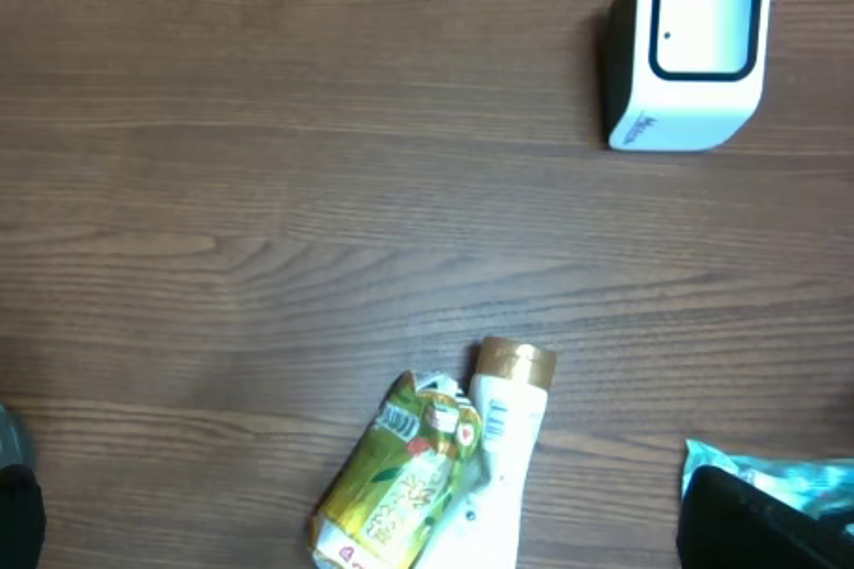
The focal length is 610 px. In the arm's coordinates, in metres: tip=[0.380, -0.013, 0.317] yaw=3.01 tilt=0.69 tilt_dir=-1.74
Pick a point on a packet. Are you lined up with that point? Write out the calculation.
Packet: at (379, 511)
Going straight down, the gripper lands at: (333, 448)
Offset right in the image ≈ 0.027 m
Offset up in the image ≈ -0.035 m
Image right, in the arm's axes = (cos(yaw), sin(yaw)) = (cos(3.01), sin(3.01)) = (-0.991, 0.131)
Image up, in the arm's axes = (-sin(yaw), cos(yaw)) = (-0.131, -0.991)
Move = offset right × image right + offset up × image up = 0.027 × (-0.991, 0.131) + (-0.035) × (-0.131, -0.991) = (-0.022, 0.038) m
Goal = tip + move = (0.380, -0.013) + (-0.022, 0.038) = (0.358, 0.025) m
Distance to move = √((-0.022)² + 0.038²) = 0.044 m
Lined up (within 0.02 m)? 0.044 ≥ 0.02, so no
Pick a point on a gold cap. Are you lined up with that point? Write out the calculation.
Gold cap: at (512, 360)
Going straight down, the gripper lands at: (333, 448)
Offset right in the image ≈ 0.109 m
Offset up in the image ≈ 0.055 m
Image right, in the arm's axes = (cos(yaw), sin(yaw)) = (cos(3.01), sin(3.01)) = (-0.991, 0.131)
Image up, in the arm's axes = (-sin(yaw), cos(yaw)) = (-0.131, -0.991)
Move = offset right × image right + offset up × image up = 0.109 × (-0.991, 0.131) + 0.055 × (-0.131, -0.991) = (-0.115, -0.040) m
Goal = tip + move = (0.380, -0.013) + (-0.115, -0.040) = (0.265, -0.053) m
Distance to move = √((-0.115)² + (-0.040)²) = 0.122 m
Lined up (within 0.02 m)? 0.122 ≥ 0.02, so no
